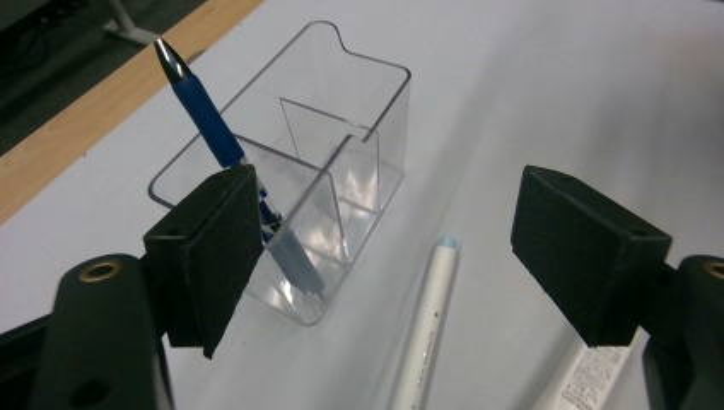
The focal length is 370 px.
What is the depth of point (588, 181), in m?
0.253
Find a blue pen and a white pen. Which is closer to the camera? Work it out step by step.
Blue pen: at (205, 120), depth ≈ 14.7 cm
White pen: at (427, 325), depth ≈ 19.8 cm
Comparison: 14.7 < 19.8
Closer: blue pen
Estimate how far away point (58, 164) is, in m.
0.323
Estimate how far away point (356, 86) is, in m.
0.221
